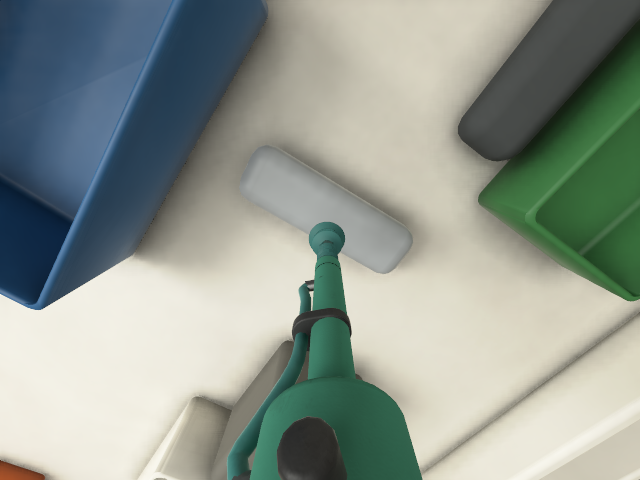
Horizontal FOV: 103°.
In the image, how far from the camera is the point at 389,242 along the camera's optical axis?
30.1 centimetres

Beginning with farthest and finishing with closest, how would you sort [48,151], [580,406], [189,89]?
[580,406] > [48,151] > [189,89]

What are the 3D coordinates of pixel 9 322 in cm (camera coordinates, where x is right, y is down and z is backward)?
(-50.2, 13.3, -41.4)

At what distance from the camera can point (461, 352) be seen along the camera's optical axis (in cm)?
42.3

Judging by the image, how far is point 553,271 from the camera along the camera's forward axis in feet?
1.204

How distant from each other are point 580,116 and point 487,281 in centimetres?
22.0

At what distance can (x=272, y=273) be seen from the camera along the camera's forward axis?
1.230ft

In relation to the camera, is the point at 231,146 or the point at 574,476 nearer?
the point at 231,146

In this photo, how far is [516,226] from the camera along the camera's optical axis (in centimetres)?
29.8

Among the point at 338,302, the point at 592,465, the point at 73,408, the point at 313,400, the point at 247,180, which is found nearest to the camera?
the point at 313,400

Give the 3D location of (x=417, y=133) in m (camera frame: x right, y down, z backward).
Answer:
(0.116, -0.126, -0.304)

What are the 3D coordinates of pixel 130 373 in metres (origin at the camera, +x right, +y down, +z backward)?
(-0.334, 0.235, -0.451)

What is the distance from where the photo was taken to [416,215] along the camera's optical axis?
1.116 ft

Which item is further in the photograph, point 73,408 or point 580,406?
point 73,408

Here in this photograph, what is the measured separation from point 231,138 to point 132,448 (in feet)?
2.154

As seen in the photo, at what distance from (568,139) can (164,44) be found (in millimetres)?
355

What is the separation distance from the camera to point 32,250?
0.281 m

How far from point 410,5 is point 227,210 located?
0.304m

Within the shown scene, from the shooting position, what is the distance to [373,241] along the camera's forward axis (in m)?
0.301

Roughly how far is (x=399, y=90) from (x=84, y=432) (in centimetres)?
81.7

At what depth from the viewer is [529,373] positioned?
1.437 ft

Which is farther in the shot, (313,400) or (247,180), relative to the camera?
(247,180)

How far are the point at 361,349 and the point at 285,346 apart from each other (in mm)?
126
